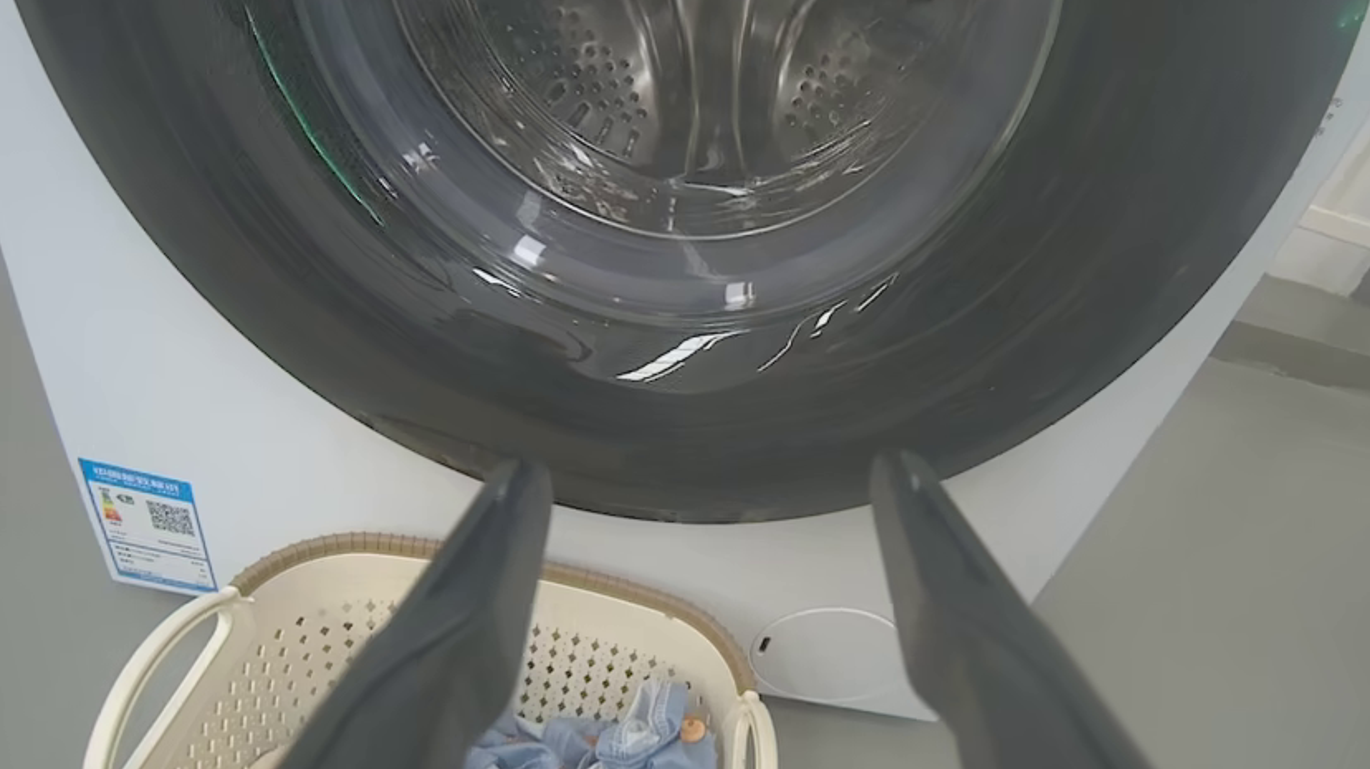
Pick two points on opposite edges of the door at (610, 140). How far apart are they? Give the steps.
True size ≈ 45.4 cm
Opposite edges: (85, 140), (1309, 140)
Size in pixels = 1309 - 85 = 1224 px
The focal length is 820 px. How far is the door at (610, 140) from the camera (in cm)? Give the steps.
Depth = focal length * true size / size in pixels = 820 * 45.4 / 1224 = 30.4 cm
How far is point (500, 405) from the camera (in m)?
0.376
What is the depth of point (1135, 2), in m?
0.284
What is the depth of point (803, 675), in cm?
54.5
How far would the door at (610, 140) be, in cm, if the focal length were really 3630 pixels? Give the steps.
Depth = focal length * true size / size in pixels = 3630 * 45.4 / 1224 = 134.6 cm
